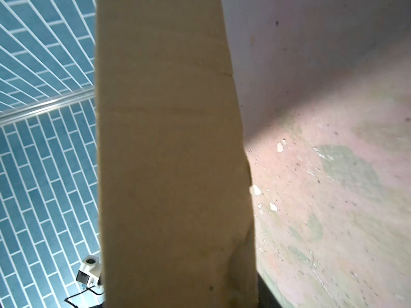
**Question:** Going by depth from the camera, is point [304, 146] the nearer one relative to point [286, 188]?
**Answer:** yep

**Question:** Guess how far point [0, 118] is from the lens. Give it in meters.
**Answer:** The image puts point [0, 118] at a depth of 0.619 metres.

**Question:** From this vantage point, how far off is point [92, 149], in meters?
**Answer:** The distance between the camera and point [92, 149] comes out to 0.704 metres.

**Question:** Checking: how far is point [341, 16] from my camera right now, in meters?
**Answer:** Point [341, 16] is at a depth of 0.111 metres.

